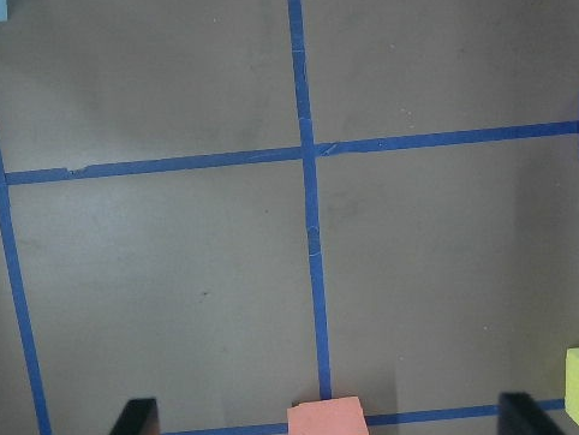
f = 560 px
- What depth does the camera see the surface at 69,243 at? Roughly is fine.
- Looks like 45 cm.
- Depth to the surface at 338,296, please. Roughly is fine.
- I'd estimate 46 cm.
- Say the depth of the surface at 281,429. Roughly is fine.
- Approximately 48 cm.
